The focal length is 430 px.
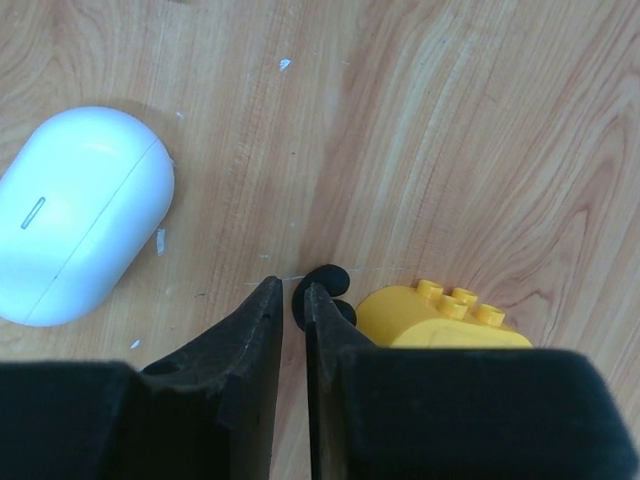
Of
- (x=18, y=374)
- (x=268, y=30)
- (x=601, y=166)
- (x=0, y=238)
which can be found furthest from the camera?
(x=601, y=166)

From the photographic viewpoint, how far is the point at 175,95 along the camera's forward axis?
13.0 centimetres

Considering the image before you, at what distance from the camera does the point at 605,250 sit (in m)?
0.19

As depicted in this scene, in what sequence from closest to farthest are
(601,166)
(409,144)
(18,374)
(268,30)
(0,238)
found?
(18,374) < (0,238) < (268,30) < (409,144) < (601,166)

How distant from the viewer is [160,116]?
0.13m

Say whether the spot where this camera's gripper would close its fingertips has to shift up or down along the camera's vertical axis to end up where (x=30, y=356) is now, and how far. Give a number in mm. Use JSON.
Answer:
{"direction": "down", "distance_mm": 21}

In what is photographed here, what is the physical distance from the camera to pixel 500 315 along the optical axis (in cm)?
15.2

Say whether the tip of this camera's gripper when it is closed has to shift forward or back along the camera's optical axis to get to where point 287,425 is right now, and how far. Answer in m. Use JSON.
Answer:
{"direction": "forward", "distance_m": 0.023}

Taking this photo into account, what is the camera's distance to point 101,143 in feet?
0.36

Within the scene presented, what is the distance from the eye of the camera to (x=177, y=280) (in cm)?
14.5

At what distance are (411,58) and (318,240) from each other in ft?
0.23

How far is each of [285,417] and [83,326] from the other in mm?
83

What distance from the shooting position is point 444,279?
0.568 ft

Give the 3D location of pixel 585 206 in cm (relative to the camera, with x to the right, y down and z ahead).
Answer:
(11.2, -1.4, 18.2)

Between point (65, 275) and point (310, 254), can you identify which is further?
point (310, 254)

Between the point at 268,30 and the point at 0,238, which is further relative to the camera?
the point at 268,30

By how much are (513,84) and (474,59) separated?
0.02 meters

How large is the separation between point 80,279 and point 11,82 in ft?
0.20

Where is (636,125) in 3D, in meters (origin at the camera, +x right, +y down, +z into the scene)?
(0.131, -0.047, 0.178)

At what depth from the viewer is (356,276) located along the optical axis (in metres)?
0.16

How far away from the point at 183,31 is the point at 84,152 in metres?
0.05

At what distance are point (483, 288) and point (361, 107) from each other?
9.1cm

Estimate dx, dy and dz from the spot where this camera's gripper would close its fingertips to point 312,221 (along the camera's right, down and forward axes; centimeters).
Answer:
(0.7, -2.4, 0.3)

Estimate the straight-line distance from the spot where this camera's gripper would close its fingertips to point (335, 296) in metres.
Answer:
0.02

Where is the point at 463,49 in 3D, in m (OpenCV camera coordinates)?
(0.050, -0.067, 0.150)

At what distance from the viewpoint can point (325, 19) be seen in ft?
0.45
